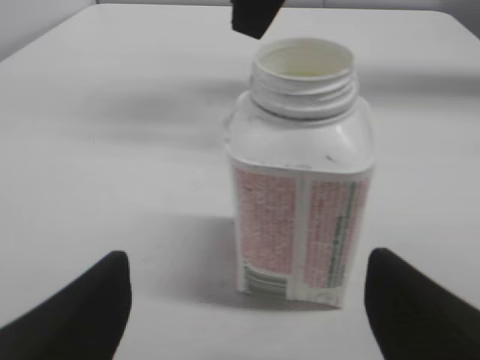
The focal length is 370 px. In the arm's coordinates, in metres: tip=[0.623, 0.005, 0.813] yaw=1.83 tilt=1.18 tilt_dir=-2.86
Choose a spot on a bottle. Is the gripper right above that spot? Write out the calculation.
Bottle: pixel (302, 223)
Spot straight below the gripper: (252, 355)
Error right in the image ≈ 0.022 m
Error up in the image ≈ 0.032 m
Image right, in the arm's axes = (cos(yaw), sin(yaw)) = (cos(1.83), sin(1.83)) = (-0.256, 0.967)
Image up, in the arm's axes = (-sin(yaw), cos(yaw)) = (-0.967, -0.256)
Move = error right × image right + error up × image up = 0.022 × (-0.256, 0.967) + 0.032 × (-0.967, -0.256) = (-0.037, 0.013) m
New position = tip + move = (0.623, 0.005) + (-0.037, 0.013) = (0.586, 0.018) m
Distance to move = √((-0.037)² + 0.013²) = 0.039 m
Lined up (within 0.02 m)? 0.039 ≥ 0.02, so no
